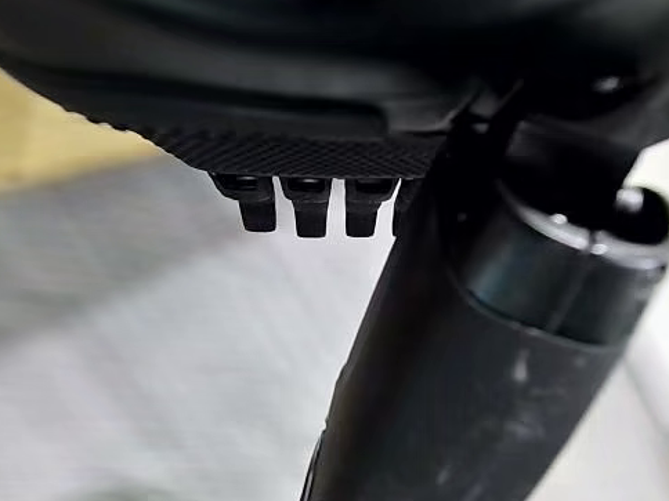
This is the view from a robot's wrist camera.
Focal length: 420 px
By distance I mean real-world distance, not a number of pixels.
- What's the distance between point 336,106 and point 408,280? Roughly is fine. Use a full sentence.
- The vector from point 336,106 to point 408,280 has a length of 1 in.
- Tell me: point 151,371 or point 336,106, which is nearer the camera? Use a full sentence.
- Depth-wise, of point 151,371 and point 336,106, the nearer is point 336,106.
- What is the distance between the camera and point 221,494? Roughly is fine. Use a full sentence.
- The distance between the lens and point 221,494 is 26 in.
- Can you see whether point 194,414 or point 43,478 is farther from the camera? Use a full sentence.
- Of point 194,414 and point 43,478, the one farther from the camera is point 194,414.
- For this photo, is point 408,280 or point 53,362 closer to the camera? Use a full sentence.
- Comparing point 408,280 with point 53,362, the nearer to the camera is point 408,280.
- Give me the direct distance from point 151,371 to point 194,414. Roughly is fine. Tell me briefly.
- Straight-line distance, point 151,371 to point 194,414: 4 in.
- Straight-line distance, point 53,362 to point 221,494? Roughly is fine. Use a full sentence.
- The Euclidean distance from point 53,362 to point 221,494 measures 13 in.
